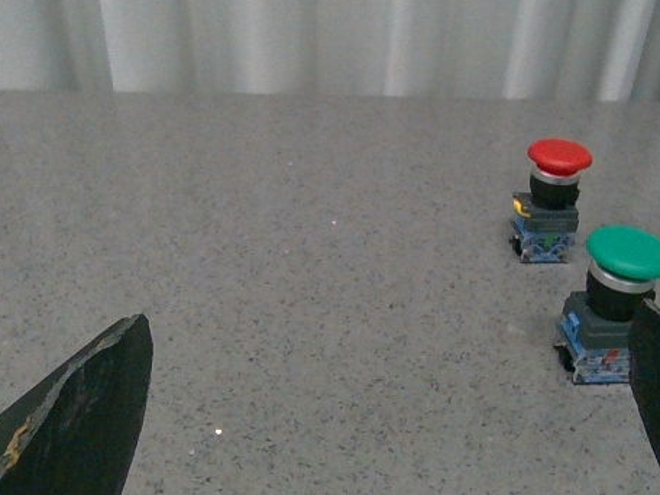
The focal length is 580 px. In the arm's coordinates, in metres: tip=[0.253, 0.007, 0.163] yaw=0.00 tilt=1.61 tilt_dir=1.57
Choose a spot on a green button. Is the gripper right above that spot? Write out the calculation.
Green button: at (634, 255)
Where the gripper would land: below the image
Offset right in the image: about 0.138 m
Offset up in the image: about 0.146 m
Image right, in the arm's axes = (cos(yaw), sin(yaw)) = (cos(0.00), sin(0.00)) = (1.000, 0.000)
Image up, in the arm's axes = (-sin(yaw), cos(yaw)) = (0.000, 1.000)
Move = offset right * image right + offset up * image up = 0.138 * (1.000, 0.000) + 0.146 * (0.000, 1.000) = (0.138, 0.146) m
Goal = tip + move = (0.253, 0.007) + (0.138, 0.146) = (0.391, 0.153) m
Distance to move = sqrt(0.138^2 + 0.146^2) = 0.201 m
Lined up (within 0.02 m)? 0.201 >= 0.02, so no
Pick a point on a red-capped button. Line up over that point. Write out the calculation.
Red-capped button: at (556, 155)
Where the gripper would land: below the image
Offset right in the image: about 0.137 m
Offset up in the image: about 0.251 m
Image right, in the arm's axes = (cos(yaw), sin(yaw)) = (cos(0.00), sin(0.00)) = (1.000, 0.000)
Image up, in the arm's axes = (-sin(yaw), cos(yaw)) = (0.000, 1.000)
Move = offset right * image right + offset up * image up = 0.137 * (1.000, 0.000) + 0.251 * (0.000, 1.000) = (0.137, 0.251) m
Goal = tip + move = (0.253, 0.007) + (0.137, 0.251) = (0.390, 0.258) m
Distance to move = sqrt(0.137^2 + 0.251^2) = 0.286 m
Lined up to begin with (within 0.02 m)? 0.286 >= 0.02, so no
